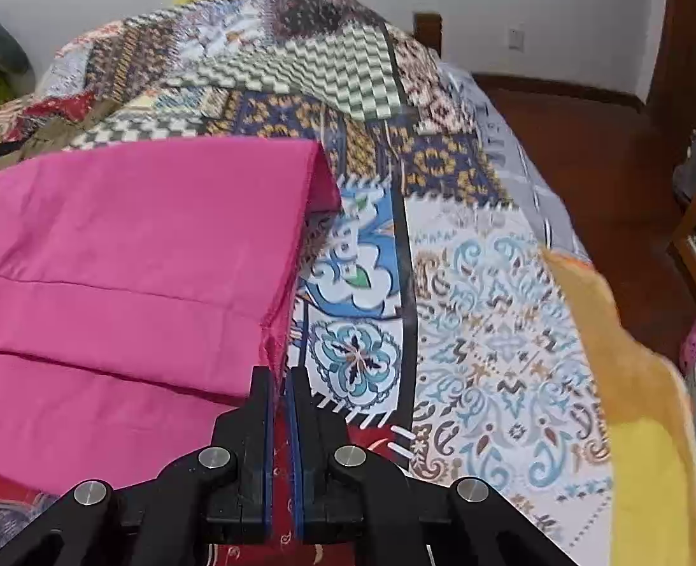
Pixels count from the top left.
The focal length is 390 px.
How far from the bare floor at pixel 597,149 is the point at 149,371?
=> 69.7 inches
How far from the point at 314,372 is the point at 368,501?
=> 5.3 inches
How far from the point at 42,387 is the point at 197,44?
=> 27.1 inches
